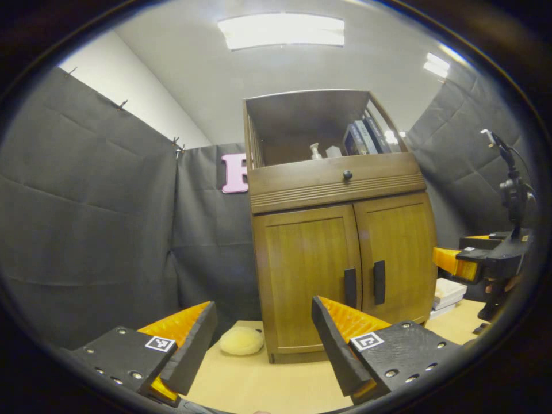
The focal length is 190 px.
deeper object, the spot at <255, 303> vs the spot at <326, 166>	The spot at <255, 303>.
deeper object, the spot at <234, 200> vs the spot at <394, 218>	The spot at <234, 200>.
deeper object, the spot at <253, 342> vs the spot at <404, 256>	The spot at <253, 342>.
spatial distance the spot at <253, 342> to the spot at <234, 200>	0.78 m.
